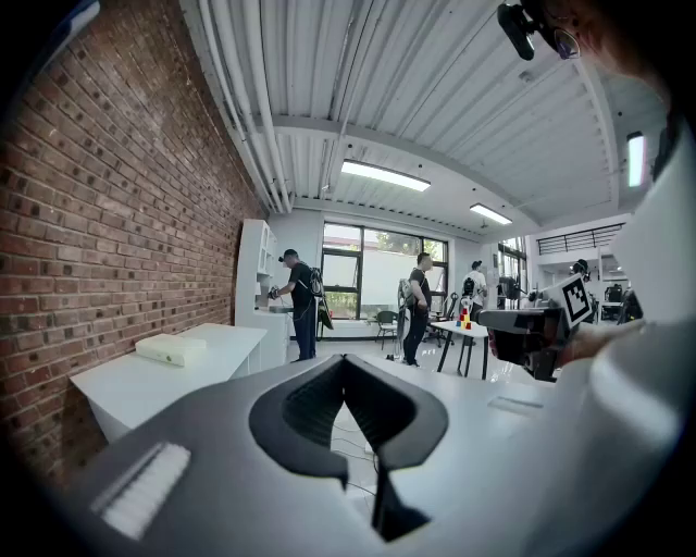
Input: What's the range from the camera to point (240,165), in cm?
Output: 152.3 centimetres
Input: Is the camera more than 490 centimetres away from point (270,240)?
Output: no
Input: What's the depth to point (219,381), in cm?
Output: 51.7 centimetres
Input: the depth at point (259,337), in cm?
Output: 111.9 centimetres
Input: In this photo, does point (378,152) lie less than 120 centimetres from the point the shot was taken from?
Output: no
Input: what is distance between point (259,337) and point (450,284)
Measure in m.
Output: 4.834 metres
